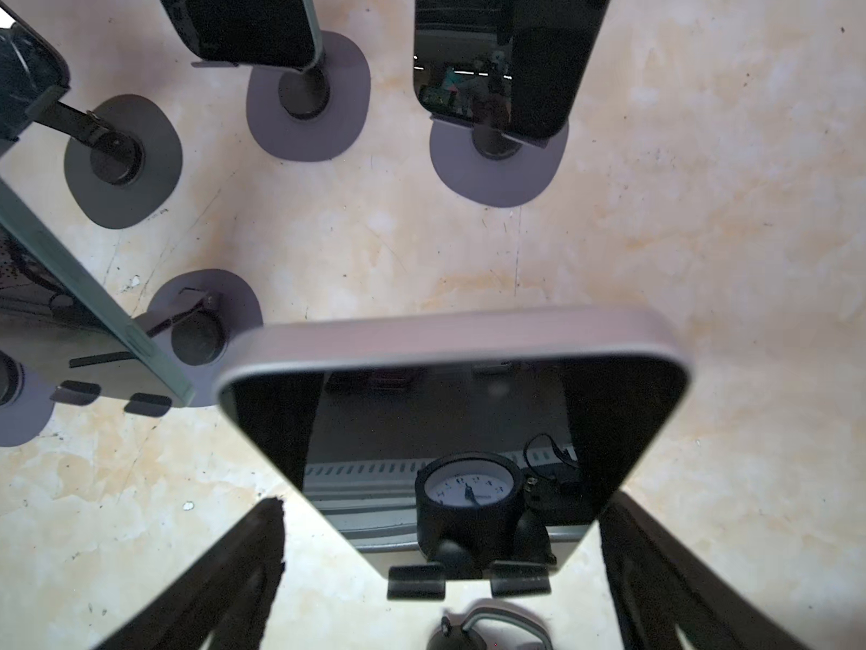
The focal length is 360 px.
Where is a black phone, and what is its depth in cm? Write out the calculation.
Position in the image: (503, 55)
Edges: (414, 70), (584, 70)
Apparent size = 584 - 414 = 170 px
True size ~ 7.0 cm
Depth = focal length * true size / apparent size = 360 * 7.0 / 170 = 14.8 cm
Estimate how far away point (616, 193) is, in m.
0.219
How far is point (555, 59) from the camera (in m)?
0.144
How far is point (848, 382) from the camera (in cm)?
20.4
